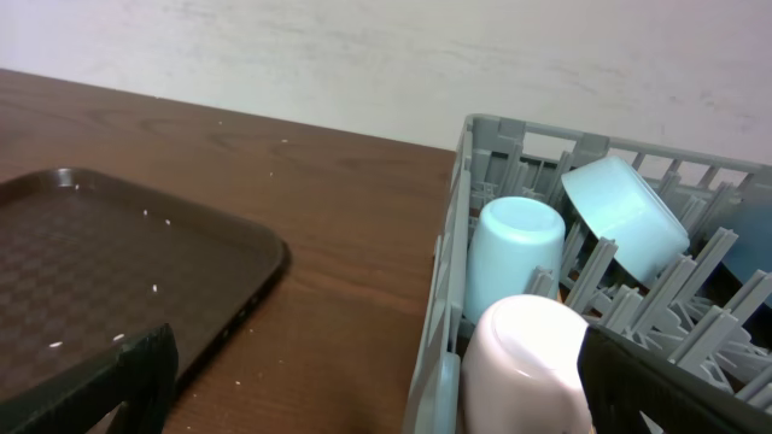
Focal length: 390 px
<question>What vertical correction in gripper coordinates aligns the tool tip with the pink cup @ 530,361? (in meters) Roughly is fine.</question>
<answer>down 0.06 m</answer>
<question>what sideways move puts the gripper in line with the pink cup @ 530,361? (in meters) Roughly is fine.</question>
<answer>right 0.06 m</answer>
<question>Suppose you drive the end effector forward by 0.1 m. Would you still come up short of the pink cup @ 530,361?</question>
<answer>no</answer>
